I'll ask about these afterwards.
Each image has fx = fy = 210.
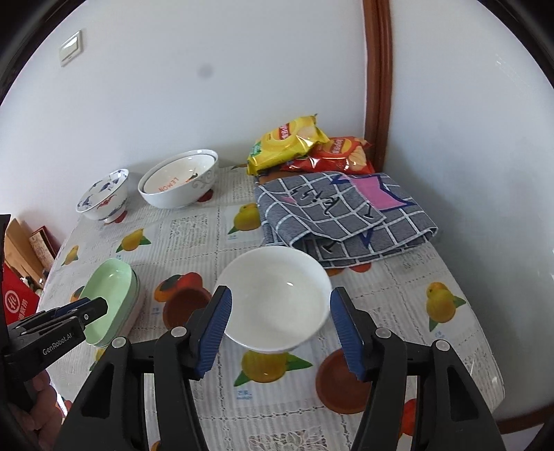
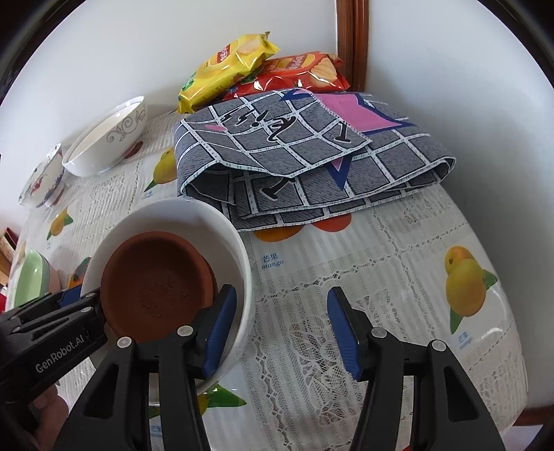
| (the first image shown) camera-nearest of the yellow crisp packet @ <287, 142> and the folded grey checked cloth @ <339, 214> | folded grey checked cloth |
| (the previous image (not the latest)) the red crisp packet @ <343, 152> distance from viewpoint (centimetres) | 40.4 |
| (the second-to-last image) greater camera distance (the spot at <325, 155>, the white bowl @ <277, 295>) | spot at <325, 155> |
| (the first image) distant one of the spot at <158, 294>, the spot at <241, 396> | spot at <158, 294> |
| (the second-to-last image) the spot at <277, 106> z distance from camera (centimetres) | 47.6 |
